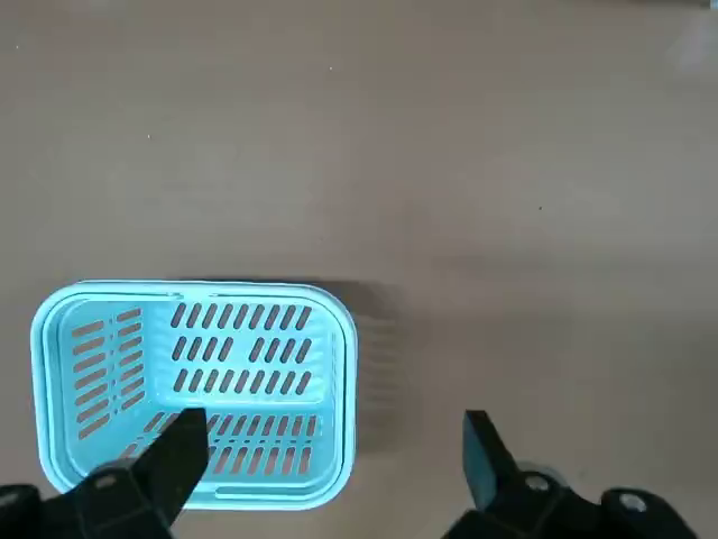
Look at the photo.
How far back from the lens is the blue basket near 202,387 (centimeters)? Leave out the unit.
61.9

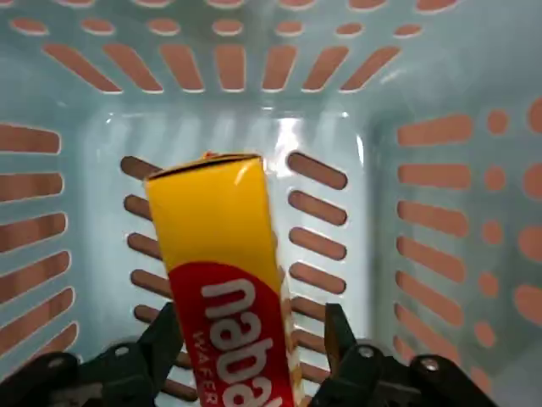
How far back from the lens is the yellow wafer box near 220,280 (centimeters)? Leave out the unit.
9.7

